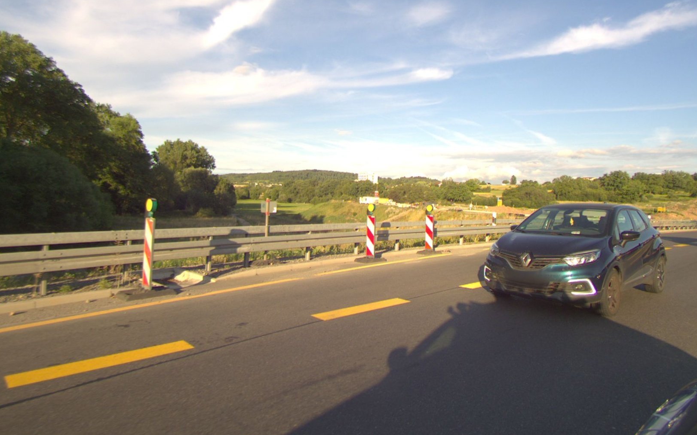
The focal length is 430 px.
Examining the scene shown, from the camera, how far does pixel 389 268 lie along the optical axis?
9938 mm

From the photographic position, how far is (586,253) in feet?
19.7

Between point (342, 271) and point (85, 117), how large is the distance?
82.8 meters

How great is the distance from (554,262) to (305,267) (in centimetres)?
528

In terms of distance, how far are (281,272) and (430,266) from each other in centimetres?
357

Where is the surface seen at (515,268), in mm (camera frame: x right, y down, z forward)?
(2482, 721, 6534)

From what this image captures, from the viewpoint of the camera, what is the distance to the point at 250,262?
972cm

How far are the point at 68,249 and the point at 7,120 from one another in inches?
3361

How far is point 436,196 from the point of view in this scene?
1335 cm

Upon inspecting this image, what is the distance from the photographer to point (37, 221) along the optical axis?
164 ft

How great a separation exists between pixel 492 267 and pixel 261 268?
4459mm

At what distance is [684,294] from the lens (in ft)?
25.1

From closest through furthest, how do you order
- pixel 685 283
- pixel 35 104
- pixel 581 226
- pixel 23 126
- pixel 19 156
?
pixel 581 226 → pixel 685 283 → pixel 19 156 → pixel 35 104 → pixel 23 126

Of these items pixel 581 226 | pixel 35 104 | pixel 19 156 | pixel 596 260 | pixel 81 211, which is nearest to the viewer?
pixel 596 260

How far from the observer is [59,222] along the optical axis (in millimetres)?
52909

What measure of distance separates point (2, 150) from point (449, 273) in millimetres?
61305

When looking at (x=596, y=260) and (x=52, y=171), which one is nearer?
(x=596, y=260)

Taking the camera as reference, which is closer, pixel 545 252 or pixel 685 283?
pixel 545 252

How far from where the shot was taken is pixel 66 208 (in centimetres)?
5293

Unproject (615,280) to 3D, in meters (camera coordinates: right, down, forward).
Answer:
(3.83, 0.86, 6.39)

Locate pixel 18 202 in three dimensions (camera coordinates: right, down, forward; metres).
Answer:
(-40.33, -1.67, 49.89)

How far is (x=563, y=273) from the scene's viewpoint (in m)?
6.03

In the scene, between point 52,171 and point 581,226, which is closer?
point 581,226
